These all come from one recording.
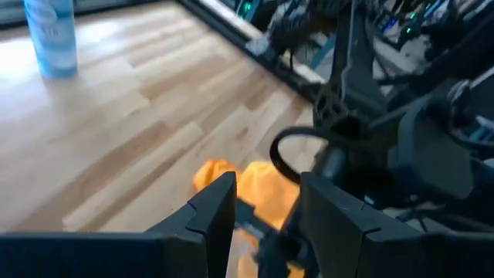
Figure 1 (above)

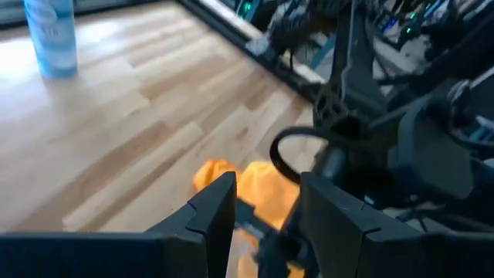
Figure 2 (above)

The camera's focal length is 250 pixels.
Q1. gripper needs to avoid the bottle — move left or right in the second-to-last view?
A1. right

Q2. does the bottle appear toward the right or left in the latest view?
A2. left

